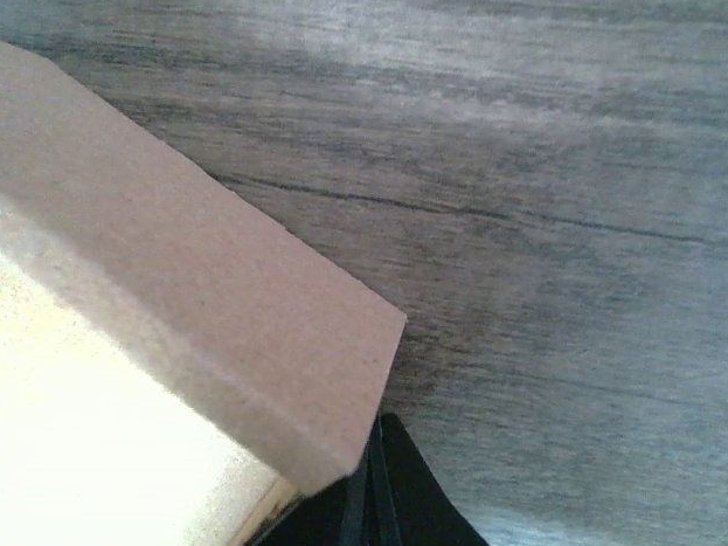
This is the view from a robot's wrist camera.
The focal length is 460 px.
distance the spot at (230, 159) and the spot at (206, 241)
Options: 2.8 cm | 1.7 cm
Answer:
2.8 cm
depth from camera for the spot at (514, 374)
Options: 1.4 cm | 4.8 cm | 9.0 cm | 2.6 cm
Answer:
9.0 cm
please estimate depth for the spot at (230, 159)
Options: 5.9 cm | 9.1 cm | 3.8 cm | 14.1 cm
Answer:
9.1 cm
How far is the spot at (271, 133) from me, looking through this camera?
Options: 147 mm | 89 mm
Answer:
89 mm
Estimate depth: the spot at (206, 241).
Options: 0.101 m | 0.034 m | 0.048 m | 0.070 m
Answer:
0.070 m
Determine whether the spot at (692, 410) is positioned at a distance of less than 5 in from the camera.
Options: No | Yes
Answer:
Yes
